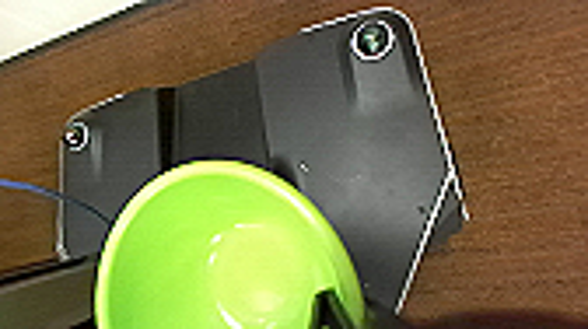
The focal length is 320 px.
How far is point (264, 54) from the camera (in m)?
0.481
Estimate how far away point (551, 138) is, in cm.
54.9
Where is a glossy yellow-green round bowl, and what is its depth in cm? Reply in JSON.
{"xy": [222, 253], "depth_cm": 17.1}
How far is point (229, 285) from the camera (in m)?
0.168
